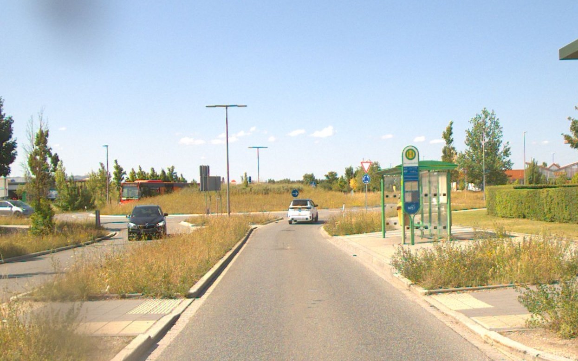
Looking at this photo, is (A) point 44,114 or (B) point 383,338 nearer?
(B) point 383,338

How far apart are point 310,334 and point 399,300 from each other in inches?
129

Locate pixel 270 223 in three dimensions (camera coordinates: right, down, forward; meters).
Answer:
(-1.15, 2.58, 46.66)

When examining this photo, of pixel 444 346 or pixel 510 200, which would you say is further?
pixel 510 200

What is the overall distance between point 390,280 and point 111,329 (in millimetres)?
7317

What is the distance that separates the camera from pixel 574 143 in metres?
25.4

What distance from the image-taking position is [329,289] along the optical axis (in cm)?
1361

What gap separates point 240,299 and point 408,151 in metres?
12.0

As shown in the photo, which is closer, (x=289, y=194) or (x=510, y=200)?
(x=510, y=200)

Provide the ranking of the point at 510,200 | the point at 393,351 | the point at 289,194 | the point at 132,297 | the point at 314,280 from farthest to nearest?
the point at 289,194 > the point at 510,200 > the point at 314,280 > the point at 132,297 > the point at 393,351

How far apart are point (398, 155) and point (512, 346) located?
1610 cm

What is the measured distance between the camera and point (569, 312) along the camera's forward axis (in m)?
8.01

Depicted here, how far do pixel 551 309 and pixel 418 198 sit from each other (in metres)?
20.1

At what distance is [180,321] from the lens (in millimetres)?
10016

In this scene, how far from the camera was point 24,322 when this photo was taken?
7.30 metres

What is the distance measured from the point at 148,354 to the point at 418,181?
858 inches

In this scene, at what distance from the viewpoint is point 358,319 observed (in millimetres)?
10030

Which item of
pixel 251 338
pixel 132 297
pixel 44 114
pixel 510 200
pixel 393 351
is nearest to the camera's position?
pixel 393 351

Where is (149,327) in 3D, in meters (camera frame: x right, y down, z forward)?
(-1.70, 1.71, 9.24)

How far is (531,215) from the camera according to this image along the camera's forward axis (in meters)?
34.8

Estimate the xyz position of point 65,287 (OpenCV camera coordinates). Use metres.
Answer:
(-3.66, 1.68, 12.53)

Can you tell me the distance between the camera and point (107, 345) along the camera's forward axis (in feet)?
26.4

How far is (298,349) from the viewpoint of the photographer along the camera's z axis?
803cm
